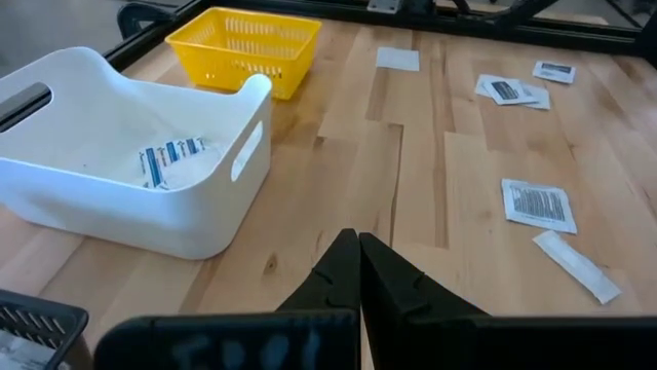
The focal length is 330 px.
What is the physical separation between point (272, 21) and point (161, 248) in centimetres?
32.1

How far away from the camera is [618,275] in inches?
9.57

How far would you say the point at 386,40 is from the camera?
51.7cm

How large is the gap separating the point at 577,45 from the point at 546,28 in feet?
0.182

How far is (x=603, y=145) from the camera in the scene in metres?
0.354

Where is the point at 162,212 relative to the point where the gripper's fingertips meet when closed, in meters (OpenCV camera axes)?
(-0.107, -0.005, 0.081)

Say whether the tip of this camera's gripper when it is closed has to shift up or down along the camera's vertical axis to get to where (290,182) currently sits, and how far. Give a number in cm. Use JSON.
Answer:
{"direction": "up", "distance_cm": 2.4}

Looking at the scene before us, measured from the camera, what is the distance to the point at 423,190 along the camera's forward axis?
0.970 ft

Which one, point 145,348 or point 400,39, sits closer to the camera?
point 145,348

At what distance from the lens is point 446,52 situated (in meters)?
0.495

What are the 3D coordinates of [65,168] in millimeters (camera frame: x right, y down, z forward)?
(-231, -17, 285)

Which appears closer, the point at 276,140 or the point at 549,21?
the point at 276,140

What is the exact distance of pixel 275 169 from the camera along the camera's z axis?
1.008ft

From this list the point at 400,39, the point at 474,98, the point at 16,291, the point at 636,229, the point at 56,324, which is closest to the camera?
the point at 56,324

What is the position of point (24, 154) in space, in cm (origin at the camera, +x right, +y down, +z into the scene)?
(-24.0, -2.6, 25.7)

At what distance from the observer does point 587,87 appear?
439mm

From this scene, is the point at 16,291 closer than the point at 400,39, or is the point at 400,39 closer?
the point at 16,291

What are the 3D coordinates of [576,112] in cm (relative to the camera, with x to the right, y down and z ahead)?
(29.5, -9.1, 39.6)

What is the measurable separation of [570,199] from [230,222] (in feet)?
0.957

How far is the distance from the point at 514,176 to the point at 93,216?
345 mm

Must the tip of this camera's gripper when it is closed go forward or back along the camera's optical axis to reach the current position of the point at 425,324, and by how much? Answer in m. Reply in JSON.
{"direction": "back", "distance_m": 0.056}

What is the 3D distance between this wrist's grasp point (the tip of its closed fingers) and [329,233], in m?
0.151

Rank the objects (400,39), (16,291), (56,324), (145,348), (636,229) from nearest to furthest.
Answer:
(145,348) → (56,324) → (16,291) → (636,229) → (400,39)

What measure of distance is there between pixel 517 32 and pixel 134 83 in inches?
21.65

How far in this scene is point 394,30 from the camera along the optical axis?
547 millimetres

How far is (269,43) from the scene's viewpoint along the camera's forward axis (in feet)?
1.439

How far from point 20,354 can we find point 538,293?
1.019 feet
